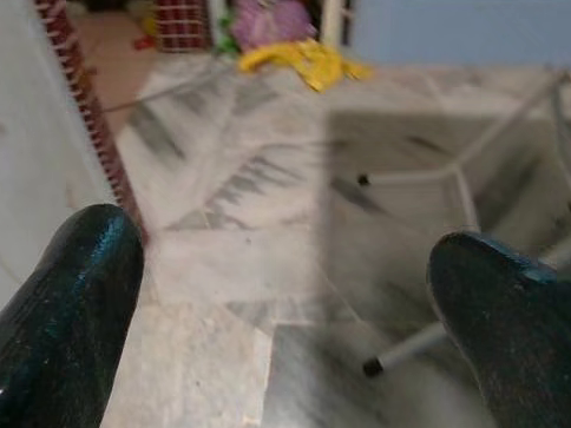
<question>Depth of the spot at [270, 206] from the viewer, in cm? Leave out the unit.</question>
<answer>113.6</answer>
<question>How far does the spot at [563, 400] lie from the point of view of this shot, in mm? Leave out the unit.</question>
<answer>69</answer>
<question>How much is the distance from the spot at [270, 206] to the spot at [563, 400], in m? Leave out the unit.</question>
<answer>1.070</answer>
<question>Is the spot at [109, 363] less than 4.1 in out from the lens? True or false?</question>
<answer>true</answer>
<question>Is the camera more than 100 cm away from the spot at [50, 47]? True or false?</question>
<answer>false</answer>
